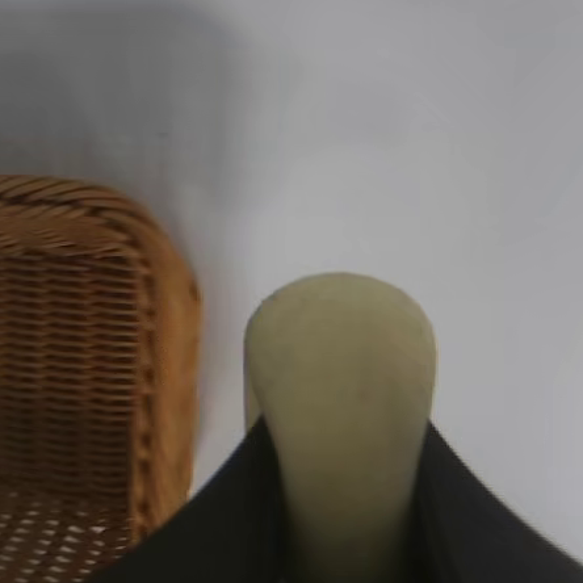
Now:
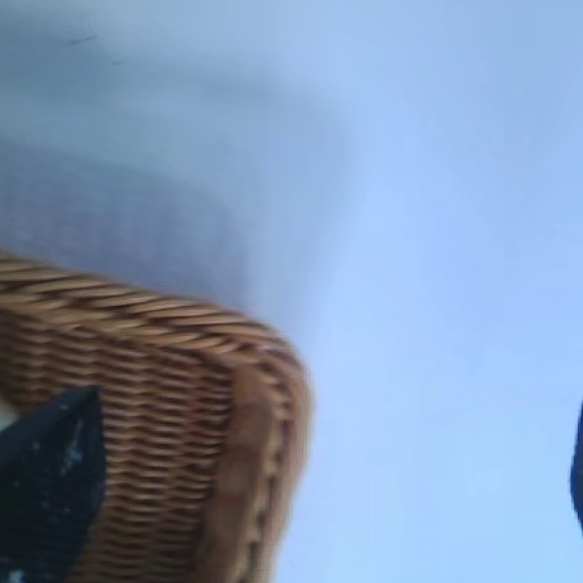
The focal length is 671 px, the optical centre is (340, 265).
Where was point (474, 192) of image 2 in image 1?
[384, 50]
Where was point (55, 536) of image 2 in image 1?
on the gripper
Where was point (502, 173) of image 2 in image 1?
[410, 25]
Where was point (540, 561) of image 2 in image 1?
[516, 431]
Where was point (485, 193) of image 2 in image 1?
[396, 50]
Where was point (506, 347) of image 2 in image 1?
[443, 207]
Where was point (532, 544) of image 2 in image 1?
[504, 413]
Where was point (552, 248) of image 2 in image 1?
[477, 94]
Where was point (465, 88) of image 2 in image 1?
out of view
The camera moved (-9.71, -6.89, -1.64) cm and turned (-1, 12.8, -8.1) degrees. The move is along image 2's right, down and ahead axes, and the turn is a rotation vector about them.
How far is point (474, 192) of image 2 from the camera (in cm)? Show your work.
In image 1: (384, 50)
Lens distortion: small
Without the rotation = (384, 50) rotated by (1, -12.8, 8.1) degrees = (265, 34)
Parallax in x = 265 - 474 = -209 px
Pixels from centre = 265 - 340 = -75 px
Depth = (focal length * move right - pixels from centre * move ahead) / parallax = (671 * (-9.71) - (-75) * (-1.64)) / (-209) = (-6515.41 - 123) / (-209) = -6638.41 / (-209) = 31.8 cm
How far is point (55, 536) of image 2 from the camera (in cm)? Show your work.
In image 1: it moves with the camera, so can't triangulate
Depth by eye ≈ 10.3 cm
